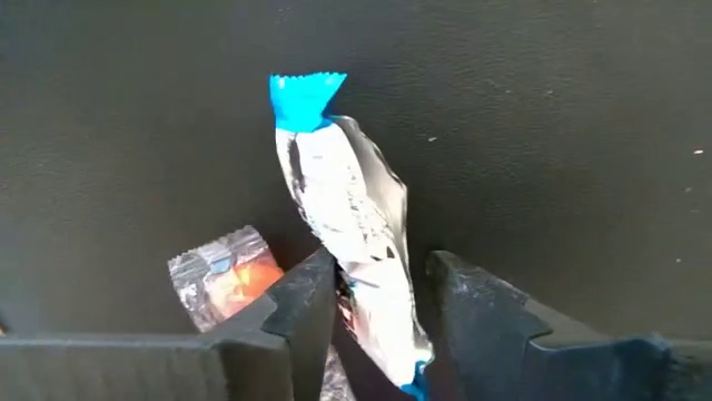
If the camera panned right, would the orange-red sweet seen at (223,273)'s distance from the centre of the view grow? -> Yes
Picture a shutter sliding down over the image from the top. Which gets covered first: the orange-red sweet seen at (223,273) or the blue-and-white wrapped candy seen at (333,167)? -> The blue-and-white wrapped candy
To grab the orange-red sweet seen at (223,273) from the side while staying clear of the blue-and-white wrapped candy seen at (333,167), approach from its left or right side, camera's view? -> Left
